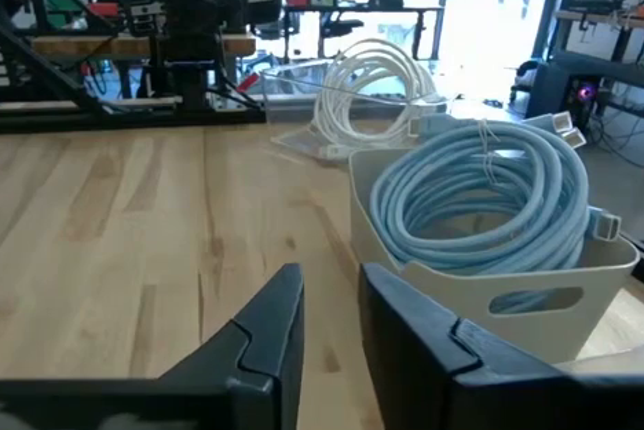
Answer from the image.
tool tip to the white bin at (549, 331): 21.6 cm
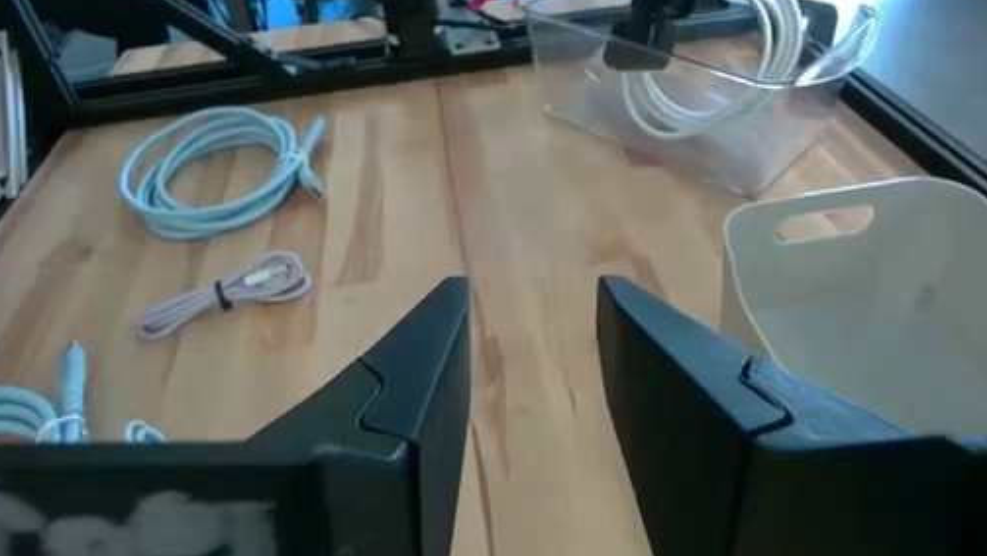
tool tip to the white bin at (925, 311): 34.9 cm
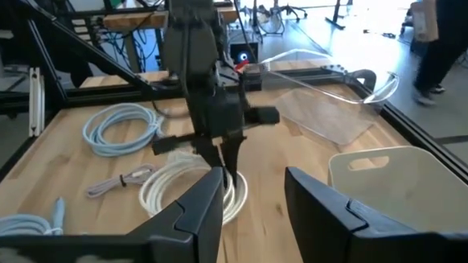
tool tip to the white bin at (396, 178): 33.8 cm
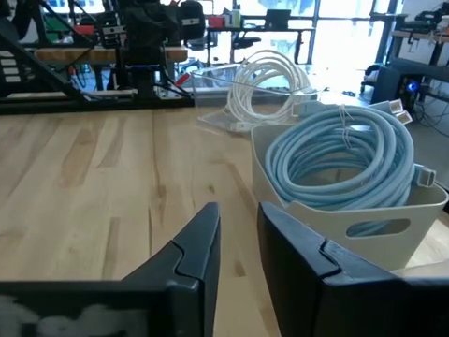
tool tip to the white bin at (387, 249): 21.7 cm
